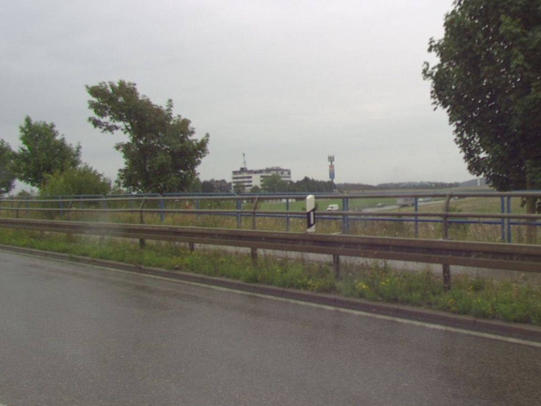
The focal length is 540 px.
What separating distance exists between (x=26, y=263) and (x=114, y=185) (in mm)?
17263

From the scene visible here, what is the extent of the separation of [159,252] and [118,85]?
13.8 meters

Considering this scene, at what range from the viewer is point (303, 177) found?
8.43 metres

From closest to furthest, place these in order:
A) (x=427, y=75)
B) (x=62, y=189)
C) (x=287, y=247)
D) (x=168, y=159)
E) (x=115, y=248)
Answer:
(x=287, y=247)
(x=427, y=75)
(x=115, y=248)
(x=168, y=159)
(x=62, y=189)

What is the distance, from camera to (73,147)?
116 ft

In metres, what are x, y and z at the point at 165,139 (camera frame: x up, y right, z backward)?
(2.71, -4.45, -24.59)

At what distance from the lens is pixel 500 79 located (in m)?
10.8

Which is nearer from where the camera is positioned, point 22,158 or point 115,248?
point 115,248

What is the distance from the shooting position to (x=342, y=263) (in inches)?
338

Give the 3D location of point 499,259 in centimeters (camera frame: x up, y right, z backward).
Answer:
(-63, 259, -588)

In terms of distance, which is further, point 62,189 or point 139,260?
point 62,189

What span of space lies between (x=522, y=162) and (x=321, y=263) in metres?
5.91

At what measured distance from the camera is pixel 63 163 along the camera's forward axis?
34.8 m

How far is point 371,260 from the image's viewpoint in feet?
25.6

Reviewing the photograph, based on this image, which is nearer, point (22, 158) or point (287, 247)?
point (287, 247)

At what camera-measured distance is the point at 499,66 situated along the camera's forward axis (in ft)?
36.3

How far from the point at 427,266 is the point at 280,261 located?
2844 millimetres

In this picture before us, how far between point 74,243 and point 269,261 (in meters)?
6.15

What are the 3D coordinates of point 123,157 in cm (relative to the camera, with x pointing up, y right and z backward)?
(197, -629, -2499)

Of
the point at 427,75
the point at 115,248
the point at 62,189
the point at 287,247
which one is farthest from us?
the point at 62,189

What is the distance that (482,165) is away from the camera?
11605mm

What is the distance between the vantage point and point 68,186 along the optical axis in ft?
97.8

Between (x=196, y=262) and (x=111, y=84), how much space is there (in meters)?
16.1
